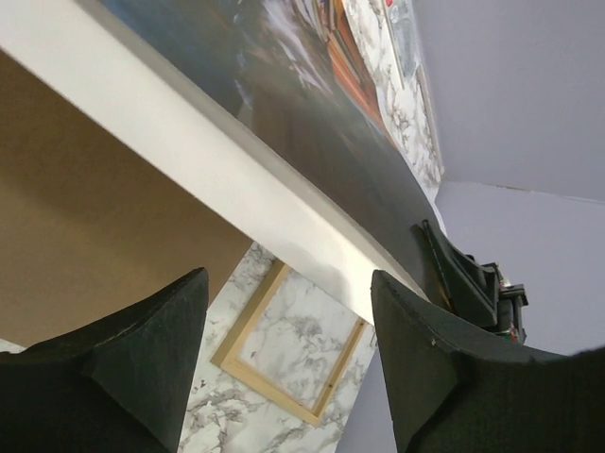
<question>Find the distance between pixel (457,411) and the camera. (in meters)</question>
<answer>Depth: 0.067 m.</answer>
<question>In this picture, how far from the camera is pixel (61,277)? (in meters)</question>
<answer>It's 0.258 m away.</answer>
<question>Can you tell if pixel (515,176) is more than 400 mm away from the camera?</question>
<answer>yep</answer>
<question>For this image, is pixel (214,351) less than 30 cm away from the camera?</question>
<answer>nope</answer>
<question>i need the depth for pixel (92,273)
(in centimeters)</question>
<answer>Depth: 27.4 cm.</answer>
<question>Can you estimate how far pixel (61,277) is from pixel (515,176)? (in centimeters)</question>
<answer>I'd say 94.0 cm.</answer>
